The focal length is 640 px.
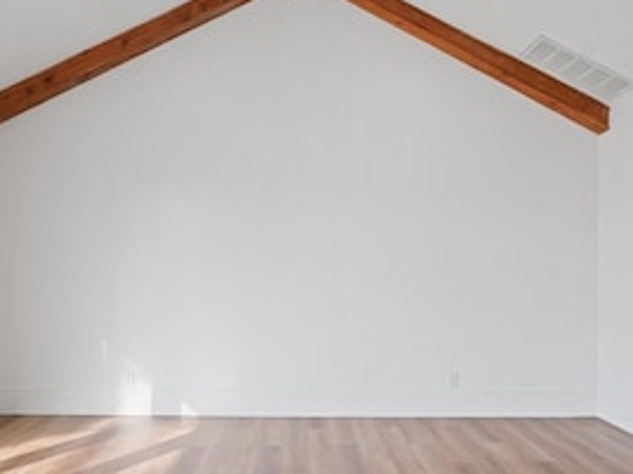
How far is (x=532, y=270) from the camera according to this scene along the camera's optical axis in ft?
17.4

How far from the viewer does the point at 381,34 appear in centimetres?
546

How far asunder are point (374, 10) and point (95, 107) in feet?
7.90

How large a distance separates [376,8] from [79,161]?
2.72 meters

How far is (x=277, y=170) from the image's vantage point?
537 cm

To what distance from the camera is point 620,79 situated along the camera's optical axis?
465 centimetres

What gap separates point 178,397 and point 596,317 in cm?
352

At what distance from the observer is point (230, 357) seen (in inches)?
206

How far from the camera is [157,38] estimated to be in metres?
5.22

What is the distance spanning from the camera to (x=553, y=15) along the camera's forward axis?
169 inches

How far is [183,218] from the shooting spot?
210 inches

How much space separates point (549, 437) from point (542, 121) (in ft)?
8.41

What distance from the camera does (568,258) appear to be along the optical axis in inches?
209

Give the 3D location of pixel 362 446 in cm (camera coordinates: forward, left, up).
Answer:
(434, -32, -146)

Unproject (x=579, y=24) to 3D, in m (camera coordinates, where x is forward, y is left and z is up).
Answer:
(4.28, -1.71, 1.36)

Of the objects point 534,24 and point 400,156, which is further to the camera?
point 400,156

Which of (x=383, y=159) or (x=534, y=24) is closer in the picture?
(x=534, y=24)

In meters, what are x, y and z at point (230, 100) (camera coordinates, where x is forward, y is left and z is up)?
(5.42, 0.72, 1.12)

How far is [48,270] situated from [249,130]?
6.65 feet

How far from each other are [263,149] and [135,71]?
123cm

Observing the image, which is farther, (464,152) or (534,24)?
(464,152)
